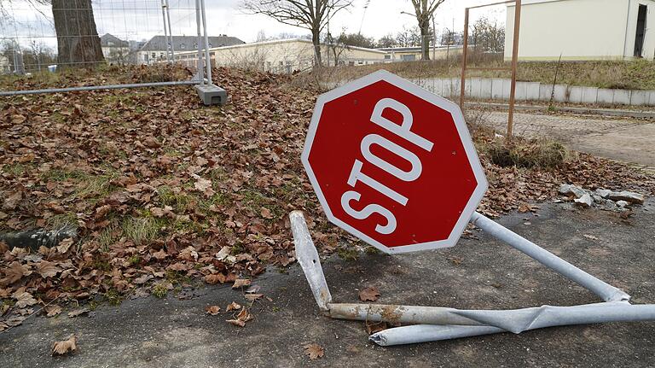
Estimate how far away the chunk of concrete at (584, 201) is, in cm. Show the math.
Edges: (573, 200), (593, 200)
Real size: about 22.6 cm
Size in pixels = 593 - 573 = 20 px
Focal length: about 480 px
Depth = focal length * real size / size in pixels = 480 * 22.6 / 20 = 542.4 cm
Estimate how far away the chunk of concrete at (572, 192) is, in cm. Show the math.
Edges: (559, 186), (587, 193)
Real size: about 34.5 cm
Size in pixels = sqrt((587 - 559)^2 + (193 - 186)^2) = 29 px
Depth = focal length * real size / size in pixels = 480 * 34.5 / 29 = 571.0 cm
